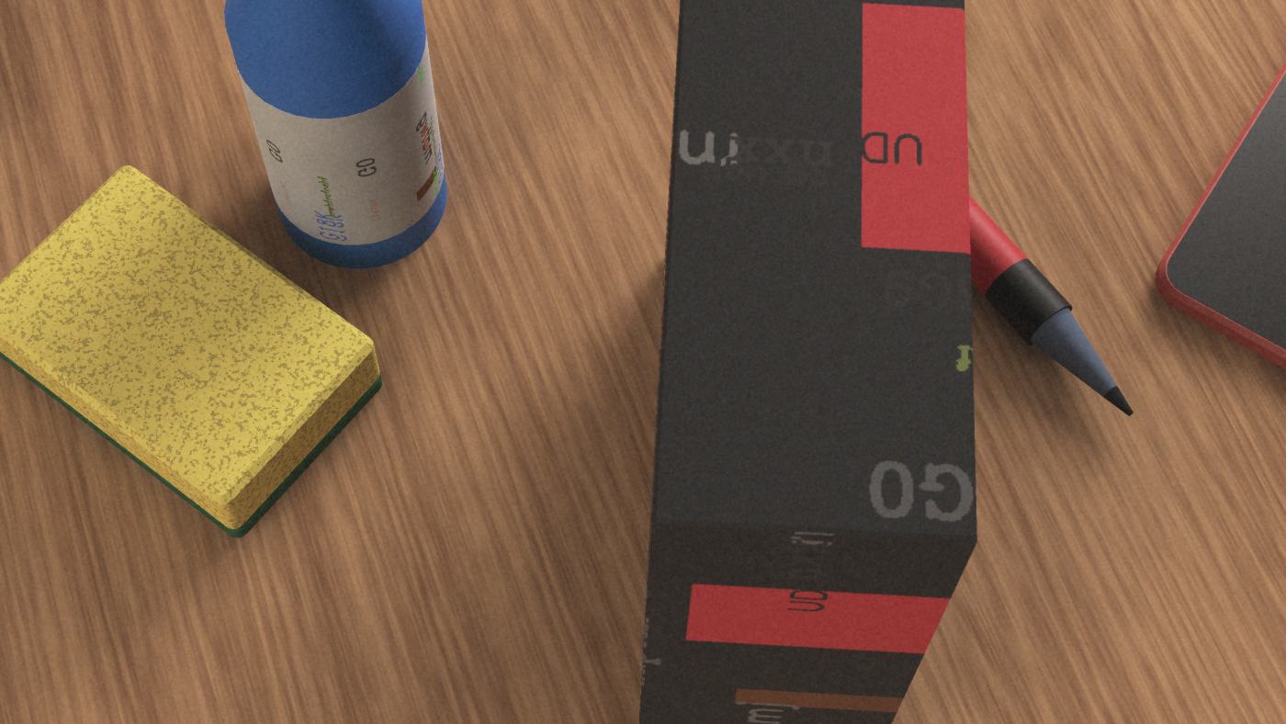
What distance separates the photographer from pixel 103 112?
24.95 inches

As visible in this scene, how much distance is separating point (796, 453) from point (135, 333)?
262mm

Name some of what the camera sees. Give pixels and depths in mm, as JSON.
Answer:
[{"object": "marker", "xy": [1033, 305], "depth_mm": 590}]

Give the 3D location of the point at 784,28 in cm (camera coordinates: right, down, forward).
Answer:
(3.0, -7.1, 41.7)

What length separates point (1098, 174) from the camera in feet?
2.068

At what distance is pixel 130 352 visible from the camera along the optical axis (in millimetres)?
564

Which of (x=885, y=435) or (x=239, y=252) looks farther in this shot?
(x=239, y=252)

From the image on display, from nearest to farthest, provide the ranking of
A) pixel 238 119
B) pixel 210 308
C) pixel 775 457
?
pixel 775 457 → pixel 210 308 → pixel 238 119

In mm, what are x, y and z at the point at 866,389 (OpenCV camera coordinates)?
(43, 5, 380)

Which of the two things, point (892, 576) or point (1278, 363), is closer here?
point (892, 576)

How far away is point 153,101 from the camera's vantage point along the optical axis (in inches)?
25.03

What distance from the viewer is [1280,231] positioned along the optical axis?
61.3 cm

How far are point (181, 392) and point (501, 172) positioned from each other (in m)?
0.129

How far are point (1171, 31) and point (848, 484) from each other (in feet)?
1.125

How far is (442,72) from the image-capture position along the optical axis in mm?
643

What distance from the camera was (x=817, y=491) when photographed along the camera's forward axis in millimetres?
370

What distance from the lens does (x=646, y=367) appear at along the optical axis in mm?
597

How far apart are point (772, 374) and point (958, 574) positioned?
53 millimetres
